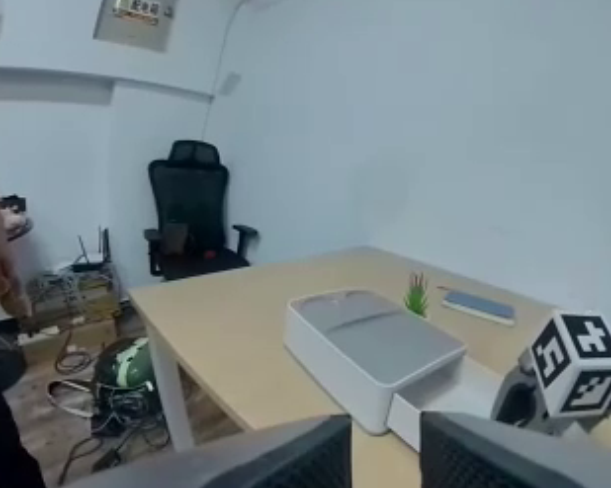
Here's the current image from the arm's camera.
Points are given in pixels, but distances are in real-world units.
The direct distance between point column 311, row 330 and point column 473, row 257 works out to 34.8 inches.
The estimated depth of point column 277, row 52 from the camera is 67.7 inches.
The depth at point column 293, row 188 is 67.2 inches.
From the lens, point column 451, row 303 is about 30.1 inches away.
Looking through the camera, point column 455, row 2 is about 38.0 inches away.
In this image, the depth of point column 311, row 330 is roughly 17.7 inches.
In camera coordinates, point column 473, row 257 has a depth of 41.2 inches.
